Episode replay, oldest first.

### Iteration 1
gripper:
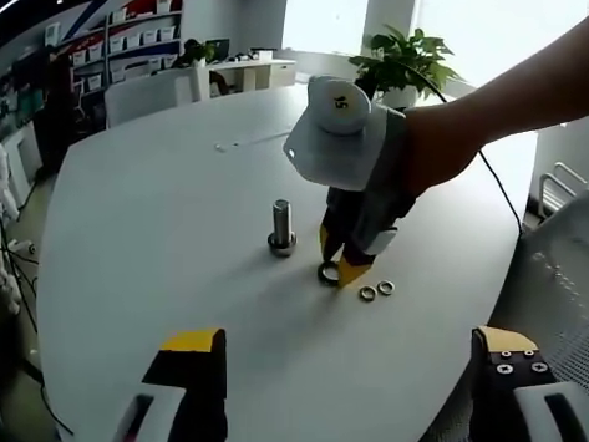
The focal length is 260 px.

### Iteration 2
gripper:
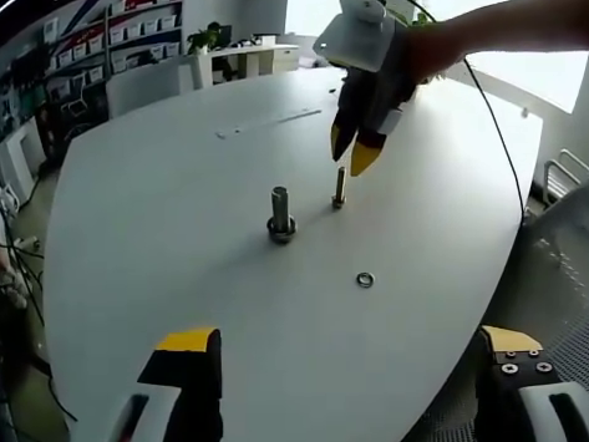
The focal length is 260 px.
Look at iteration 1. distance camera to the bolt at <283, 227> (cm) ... 30.0
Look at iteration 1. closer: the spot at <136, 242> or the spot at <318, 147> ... spot at <318, 147>
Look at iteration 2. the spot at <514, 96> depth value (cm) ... 161.5
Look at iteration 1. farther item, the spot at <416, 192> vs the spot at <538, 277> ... spot at <538, 277>
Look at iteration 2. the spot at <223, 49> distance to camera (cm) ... 299.1
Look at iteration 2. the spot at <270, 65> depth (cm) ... 308.0
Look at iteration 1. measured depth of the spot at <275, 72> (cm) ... 316.8
